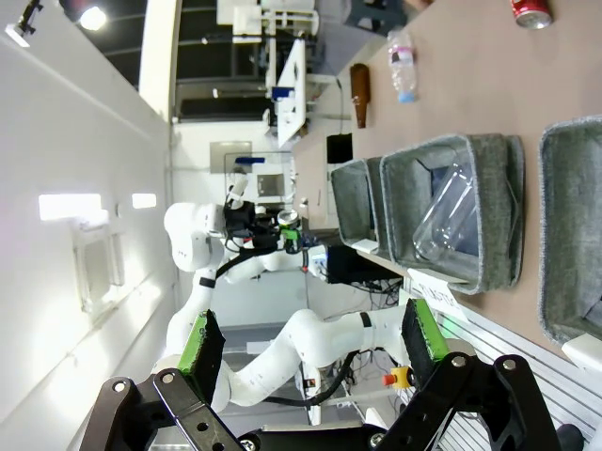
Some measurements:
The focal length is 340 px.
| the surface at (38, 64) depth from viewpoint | 166.7 centimetres |
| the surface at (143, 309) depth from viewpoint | 369.9 centimetres |
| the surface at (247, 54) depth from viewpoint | 571.3 centimetres |
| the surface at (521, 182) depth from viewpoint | 40.1 centimetres |
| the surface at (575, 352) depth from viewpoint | 23.8 centimetres |
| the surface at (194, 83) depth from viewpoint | 565.8 centimetres |
